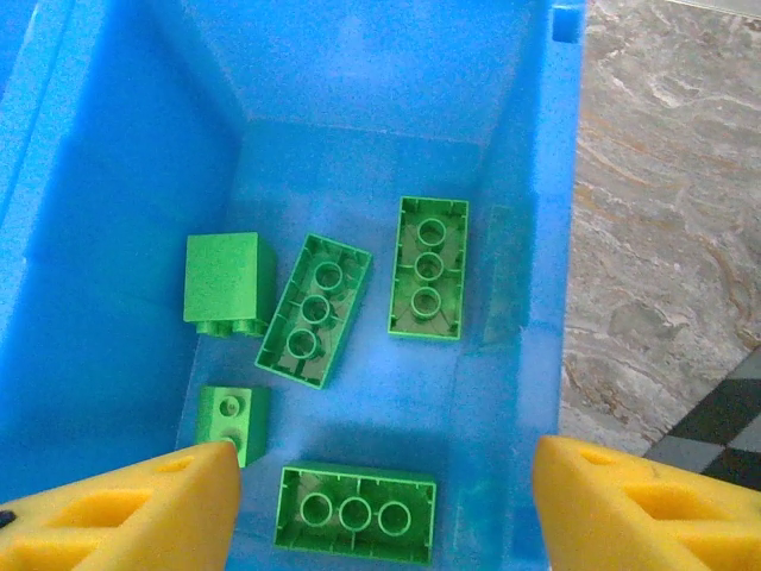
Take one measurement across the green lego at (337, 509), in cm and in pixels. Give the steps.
Real size ≈ 6.4 cm
Edge pixels: (278, 503), (433, 520)
Size in pixels = √((433 - 278)² + (520 - 503)²) = 156 px
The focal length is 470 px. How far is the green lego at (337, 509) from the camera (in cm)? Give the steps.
Distance from the camera = focal length × real size / size in pixels = 470 × 6.4 / 156 = 19.3 cm
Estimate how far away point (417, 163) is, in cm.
24.0
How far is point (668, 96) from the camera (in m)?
0.251
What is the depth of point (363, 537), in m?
0.190
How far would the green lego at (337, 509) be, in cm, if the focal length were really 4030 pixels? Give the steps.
Distance from the camera = focal length × real size / size in pixels = 4030 × 6.4 / 156 = 165.3 cm
